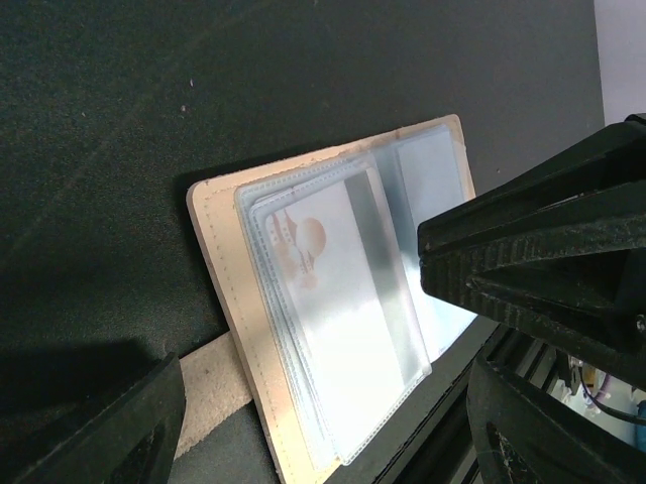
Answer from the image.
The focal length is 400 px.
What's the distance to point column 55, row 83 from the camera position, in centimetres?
8.3cm
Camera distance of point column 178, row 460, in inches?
3.9in
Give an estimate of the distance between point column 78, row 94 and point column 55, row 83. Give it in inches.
0.2in
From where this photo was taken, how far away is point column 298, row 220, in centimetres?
12.4cm
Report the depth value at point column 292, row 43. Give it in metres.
0.131m
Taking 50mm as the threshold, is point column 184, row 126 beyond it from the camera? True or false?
True
